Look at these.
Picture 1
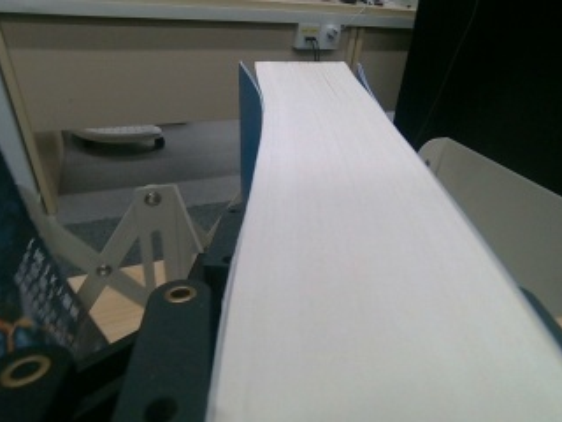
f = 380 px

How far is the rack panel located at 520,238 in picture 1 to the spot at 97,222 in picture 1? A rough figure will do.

143 centimetres.

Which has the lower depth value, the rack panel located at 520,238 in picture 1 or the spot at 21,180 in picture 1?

The rack panel located at 520,238 in picture 1.

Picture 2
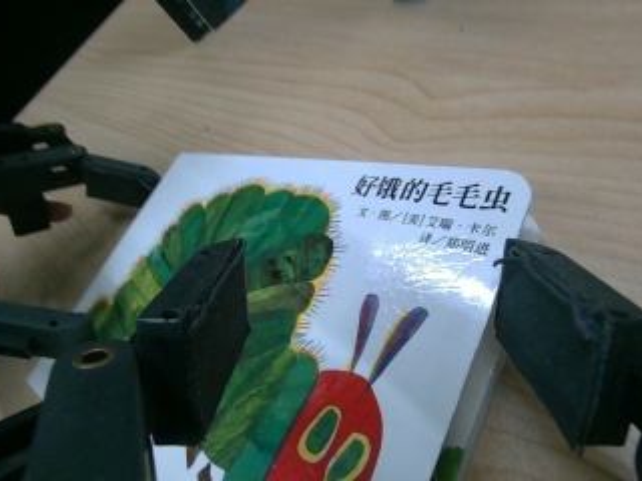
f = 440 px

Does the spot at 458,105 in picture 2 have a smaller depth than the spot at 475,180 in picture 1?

Yes.

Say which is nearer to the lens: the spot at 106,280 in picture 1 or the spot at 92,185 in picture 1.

The spot at 106,280 in picture 1.

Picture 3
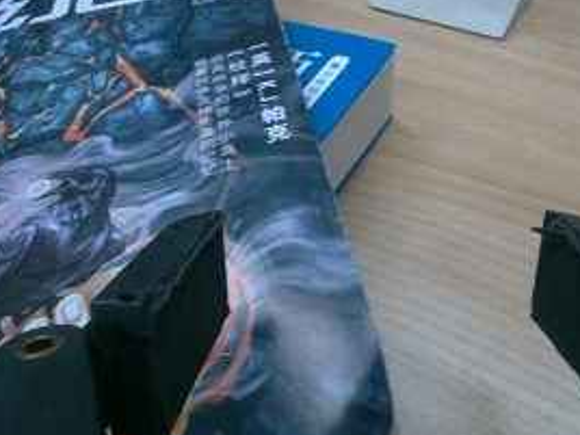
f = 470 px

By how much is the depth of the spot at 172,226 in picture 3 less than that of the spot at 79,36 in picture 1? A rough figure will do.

103 centimetres.

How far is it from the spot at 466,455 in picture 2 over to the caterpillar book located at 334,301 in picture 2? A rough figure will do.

5 centimetres.

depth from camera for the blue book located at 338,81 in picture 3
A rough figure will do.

17 centimetres.

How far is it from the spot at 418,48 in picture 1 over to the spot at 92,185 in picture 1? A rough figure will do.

139 centimetres.

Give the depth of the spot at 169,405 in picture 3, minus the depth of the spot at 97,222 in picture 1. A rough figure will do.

-134 centimetres.

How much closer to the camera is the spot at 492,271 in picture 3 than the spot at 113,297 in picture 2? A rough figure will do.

3 centimetres.

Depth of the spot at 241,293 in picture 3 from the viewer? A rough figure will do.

12 centimetres.

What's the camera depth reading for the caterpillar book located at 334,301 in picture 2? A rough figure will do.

11 centimetres.

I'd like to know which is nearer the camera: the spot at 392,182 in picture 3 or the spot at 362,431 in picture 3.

The spot at 362,431 in picture 3.

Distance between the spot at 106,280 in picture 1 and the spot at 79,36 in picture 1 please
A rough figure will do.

116 centimetres.

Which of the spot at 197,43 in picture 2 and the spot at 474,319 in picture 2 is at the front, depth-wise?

The spot at 474,319 in picture 2.

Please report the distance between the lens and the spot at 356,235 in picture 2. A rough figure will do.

12 centimetres.

